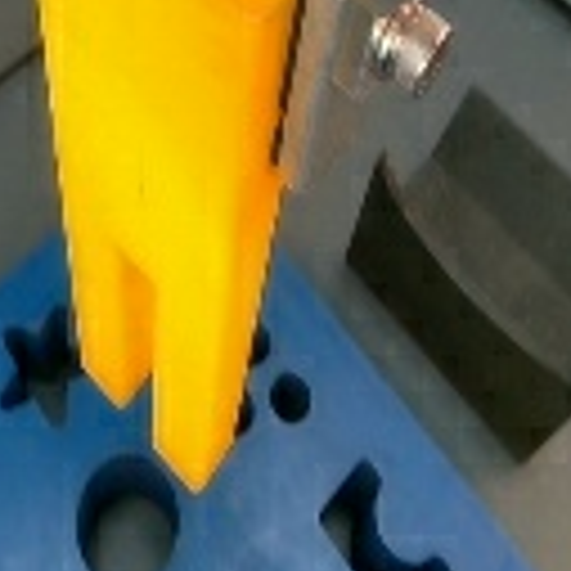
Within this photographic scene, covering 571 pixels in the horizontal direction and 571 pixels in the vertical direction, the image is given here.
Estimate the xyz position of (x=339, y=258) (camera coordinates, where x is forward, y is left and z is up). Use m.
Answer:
(0.417, -0.030, 0.012)

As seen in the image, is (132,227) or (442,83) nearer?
(132,227)

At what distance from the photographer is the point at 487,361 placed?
1.203ft

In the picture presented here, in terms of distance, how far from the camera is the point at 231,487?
1.015 ft

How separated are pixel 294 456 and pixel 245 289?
16.5cm

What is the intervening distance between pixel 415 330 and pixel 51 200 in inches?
8.40

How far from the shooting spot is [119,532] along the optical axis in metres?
0.338

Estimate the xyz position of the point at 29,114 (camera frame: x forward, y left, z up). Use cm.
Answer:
(42.1, 16.1, 8.0)

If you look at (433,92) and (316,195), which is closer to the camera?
(316,195)

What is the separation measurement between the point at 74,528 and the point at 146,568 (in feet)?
0.174

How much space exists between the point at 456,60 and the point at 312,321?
21.4cm

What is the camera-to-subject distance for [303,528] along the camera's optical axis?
1.014 feet

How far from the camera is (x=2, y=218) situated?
0.392m

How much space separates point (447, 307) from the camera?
0.370 metres

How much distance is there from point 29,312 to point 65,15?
8.28 inches

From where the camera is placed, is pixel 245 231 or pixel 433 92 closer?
pixel 245 231

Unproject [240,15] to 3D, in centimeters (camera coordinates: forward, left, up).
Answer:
(10.6, 0.7, 3.1)

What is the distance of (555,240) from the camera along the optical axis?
0.421 m

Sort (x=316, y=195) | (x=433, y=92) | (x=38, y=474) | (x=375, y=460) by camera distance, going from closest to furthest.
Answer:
(x=38, y=474), (x=375, y=460), (x=316, y=195), (x=433, y=92)

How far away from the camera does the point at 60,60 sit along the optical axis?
0.143m

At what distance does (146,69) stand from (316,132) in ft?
0.108

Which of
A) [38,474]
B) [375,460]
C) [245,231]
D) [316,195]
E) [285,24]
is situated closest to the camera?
[285,24]

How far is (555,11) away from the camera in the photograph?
20.25 inches
